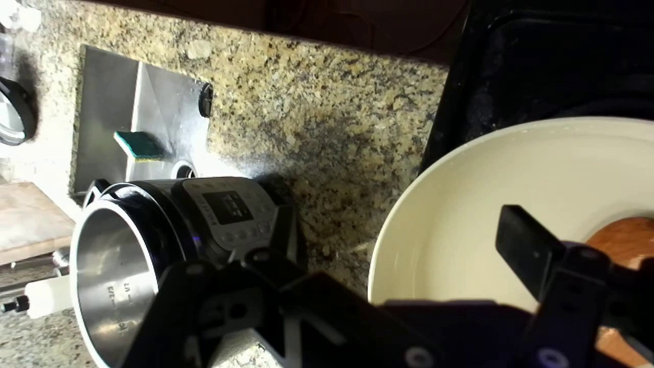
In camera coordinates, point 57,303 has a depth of 682 mm.
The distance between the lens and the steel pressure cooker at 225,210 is 407 mm.
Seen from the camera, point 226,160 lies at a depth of 606 mm.
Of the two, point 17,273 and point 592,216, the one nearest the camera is point 592,216.
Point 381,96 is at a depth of 437 mm.
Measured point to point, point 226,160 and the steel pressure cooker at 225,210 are 217 mm apart.
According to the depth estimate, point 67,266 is 789 mm from the camera.
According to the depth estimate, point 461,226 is 316 mm from the camera.
